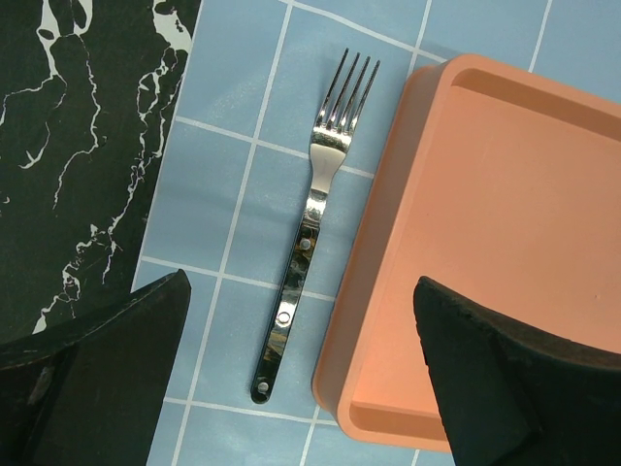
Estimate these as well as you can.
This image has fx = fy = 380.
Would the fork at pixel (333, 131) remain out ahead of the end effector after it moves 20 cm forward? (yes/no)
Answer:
no
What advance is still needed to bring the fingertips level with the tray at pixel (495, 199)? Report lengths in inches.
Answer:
3.6 in
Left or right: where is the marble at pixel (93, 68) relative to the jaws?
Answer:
left
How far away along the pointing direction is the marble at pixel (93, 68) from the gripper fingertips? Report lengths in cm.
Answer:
11.6 cm
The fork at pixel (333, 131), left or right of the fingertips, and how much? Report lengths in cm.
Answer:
right: 1.9 cm
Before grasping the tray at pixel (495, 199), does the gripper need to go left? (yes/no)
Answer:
no
